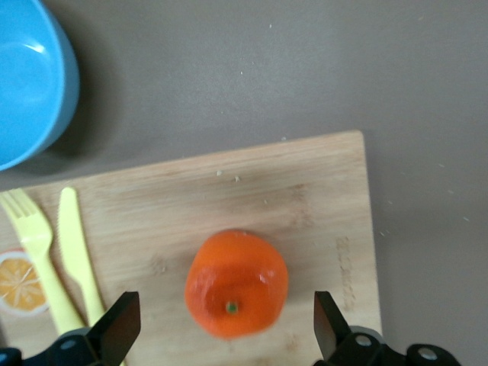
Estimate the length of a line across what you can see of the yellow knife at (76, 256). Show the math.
Physical size ≈ 2.2 cm
Edges: (62, 260), (88, 254)
Apparent size = √((88 − 62)² + (260 − 254)²) = 27 px
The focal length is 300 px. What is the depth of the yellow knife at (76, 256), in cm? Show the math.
Distance from the camera = focal length × physical size ÷ apparent size = 300 × 2.2 ÷ 27 = 24.4 cm
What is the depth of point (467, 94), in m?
0.239
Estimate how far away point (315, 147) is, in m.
0.231
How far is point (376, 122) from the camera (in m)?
0.242
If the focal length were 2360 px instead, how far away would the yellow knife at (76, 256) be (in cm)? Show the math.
Distance from the camera = focal length × physical size ÷ apparent size = 2360 × 2.2 ÷ 27 = 192.3 cm
